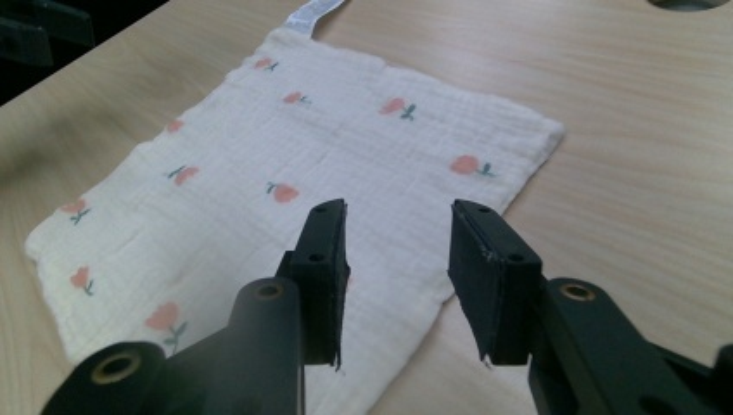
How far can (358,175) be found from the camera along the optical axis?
0.766ft

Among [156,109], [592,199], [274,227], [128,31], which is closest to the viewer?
[592,199]

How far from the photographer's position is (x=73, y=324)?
0.222 metres

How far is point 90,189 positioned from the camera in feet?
0.982

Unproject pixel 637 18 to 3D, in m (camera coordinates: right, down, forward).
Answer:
(0.183, -0.127, 0.251)

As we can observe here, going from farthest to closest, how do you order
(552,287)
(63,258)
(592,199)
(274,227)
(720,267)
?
(63,258) → (274,227) → (592,199) → (720,267) → (552,287)

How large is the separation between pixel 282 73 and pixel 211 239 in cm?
16.7

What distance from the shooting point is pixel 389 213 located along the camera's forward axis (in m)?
0.211

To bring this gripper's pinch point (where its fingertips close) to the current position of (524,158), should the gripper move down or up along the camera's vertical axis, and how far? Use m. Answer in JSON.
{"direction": "up", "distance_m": 0.034}

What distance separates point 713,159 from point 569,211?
0.236 feet

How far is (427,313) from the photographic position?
0.172 meters

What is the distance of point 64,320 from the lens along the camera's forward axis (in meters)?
0.224

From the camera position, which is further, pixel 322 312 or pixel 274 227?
pixel 274 227

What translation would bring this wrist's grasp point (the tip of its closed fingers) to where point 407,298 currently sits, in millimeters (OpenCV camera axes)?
(11, 37, 67)

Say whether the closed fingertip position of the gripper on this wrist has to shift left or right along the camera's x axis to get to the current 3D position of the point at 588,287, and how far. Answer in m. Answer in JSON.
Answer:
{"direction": "right", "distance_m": 0.031}

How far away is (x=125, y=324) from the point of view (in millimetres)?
212

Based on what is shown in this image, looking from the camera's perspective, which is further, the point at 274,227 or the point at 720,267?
the point at 274,227

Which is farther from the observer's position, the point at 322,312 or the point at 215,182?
the point at 215,182

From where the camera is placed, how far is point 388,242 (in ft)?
0.655

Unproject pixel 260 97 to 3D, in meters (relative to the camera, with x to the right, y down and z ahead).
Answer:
(-0.088, -0.092, 0.314)

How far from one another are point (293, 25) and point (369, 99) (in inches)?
6.36

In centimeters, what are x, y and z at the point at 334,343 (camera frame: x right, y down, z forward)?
(-0.6, 2.8, 7.8)

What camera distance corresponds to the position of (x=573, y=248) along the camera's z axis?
6.80 inches

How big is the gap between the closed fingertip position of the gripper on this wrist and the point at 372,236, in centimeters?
9.3

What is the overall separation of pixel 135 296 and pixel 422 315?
6.70 inches

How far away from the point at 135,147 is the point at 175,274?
155mm

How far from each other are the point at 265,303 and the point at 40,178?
1.246 feet
